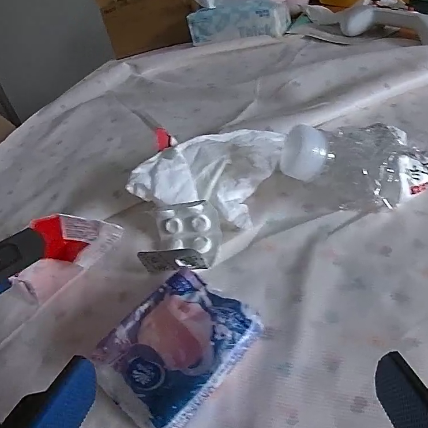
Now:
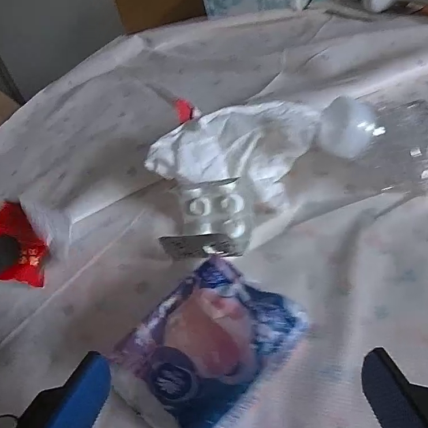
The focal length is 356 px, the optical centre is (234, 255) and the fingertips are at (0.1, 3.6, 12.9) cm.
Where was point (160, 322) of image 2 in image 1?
[135, 324]
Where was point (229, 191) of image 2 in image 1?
[199, 212]
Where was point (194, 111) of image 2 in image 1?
[171, 139]
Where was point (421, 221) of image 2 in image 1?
[374, 235]
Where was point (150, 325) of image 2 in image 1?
[127, 326]
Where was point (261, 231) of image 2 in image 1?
[227, 247]
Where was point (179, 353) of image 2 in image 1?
[150, 349]
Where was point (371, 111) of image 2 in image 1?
[325, 137]
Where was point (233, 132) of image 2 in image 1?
[204, 159]
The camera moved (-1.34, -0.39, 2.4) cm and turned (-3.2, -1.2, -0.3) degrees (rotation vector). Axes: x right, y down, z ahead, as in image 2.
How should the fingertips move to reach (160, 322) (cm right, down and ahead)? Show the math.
Same point in image 1: (135, 324)
Lens distortion: small
With the camera's turn undone = (135, 324) rotated by (3.2, 1.2, 0.3) degrees = (144, 303)
Disparity in y = 303 − 322 = -19 px
Pixels from centre = 303 − 255 = 48 px
Depth = (focal length × move down − pixels from centre × move ahead) / disparity = (356 × (-0.39) − 48 × 2.4) / (-19) = (-138.84 − 115.2) / (-19) = -254.04 / (-19) = 13.4 cm
Right of the camera = (x − centre x) × depth / focal length = (160 − 234) × 13.4 / 356 = -2.8 cm
Down from the camera = (y − centre y) × depth / focal length = (322 − 255) × 13.4 / 356 = 2.5 cm
Offset = (right, down, depth) − fingertips = (-2.8, 2.5, 13.4) − (0.1, 3.6, 12.9) = (-2.9, -1.1, 0.5) cm
If I closed now, would that point be between the fingertips? maybe
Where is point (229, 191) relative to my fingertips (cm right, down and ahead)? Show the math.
Same point in image 1: (199, 212)
Lens distortion: small
With the camera's turn undone = (199, 212) rotated by (3.2, 1.2, 0.3) degrees = (207, 192)
Disparity in x = 207 − 229 = -22 px
Pixels from centre = 207 − 234 = -27 px
Depth = (focal length × move right − pixels from centre × move ahead) / disparity = (356 × (-1.34) − (-27) × 2.4) / (-22) = (-477.04 − (-64.8)) / (-22) = -412.24 / (-22) = 18.7 cm
Right of the camera = (x − centre x) × depth / focal length = (229 − 234) × 18.7 / 356 = -0.3 cm
Down from the camera = (y − centre y) × depth / focal length = (191 − 255) × 18.7 / 356 = -3.4 cm
Offset = (right, down, depth) − fingertips = (-0.3, -3.4, 18.7) − (0.1, 3.6, 12.9) = (-0.4, -7.0, 5.8) cm
If I closed now, would that point be between the fingertips? no
